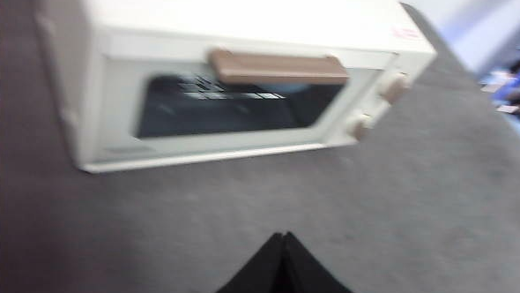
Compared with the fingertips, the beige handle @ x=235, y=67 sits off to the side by 3.8 cm to the left.
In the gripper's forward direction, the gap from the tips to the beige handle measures 21.5 cm.
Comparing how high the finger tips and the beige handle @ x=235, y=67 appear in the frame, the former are lower.
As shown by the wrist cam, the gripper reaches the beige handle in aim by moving up.
